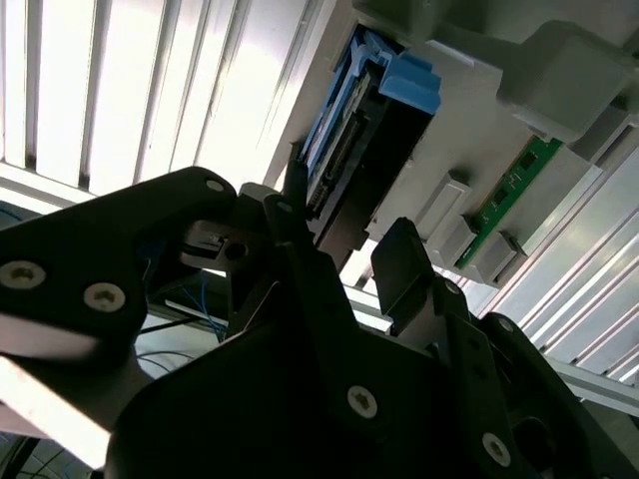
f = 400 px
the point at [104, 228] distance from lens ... 78 millimetres
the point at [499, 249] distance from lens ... 300 millimetres
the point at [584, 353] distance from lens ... 384 millimetres
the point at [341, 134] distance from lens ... 125 millimetres
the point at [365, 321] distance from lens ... 371 millimetres
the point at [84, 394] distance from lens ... 60 millimetres
